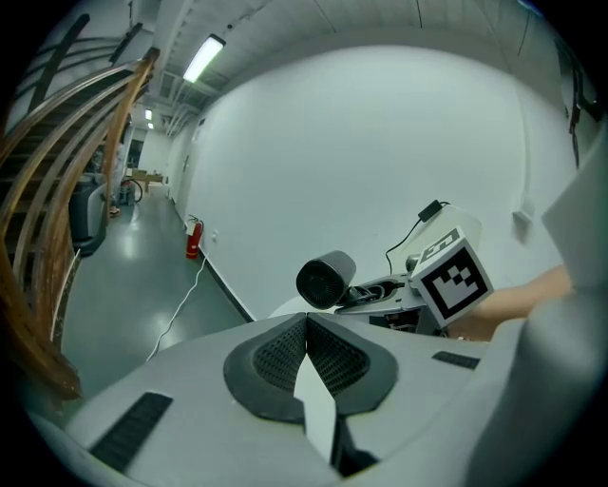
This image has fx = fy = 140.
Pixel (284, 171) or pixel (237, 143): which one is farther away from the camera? pixel (237, 143)
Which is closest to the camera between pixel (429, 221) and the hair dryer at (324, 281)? the hair dryer at (324, 281)
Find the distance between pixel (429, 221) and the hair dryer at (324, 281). 32.1 centimeters
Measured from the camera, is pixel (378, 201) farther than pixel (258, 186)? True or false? false
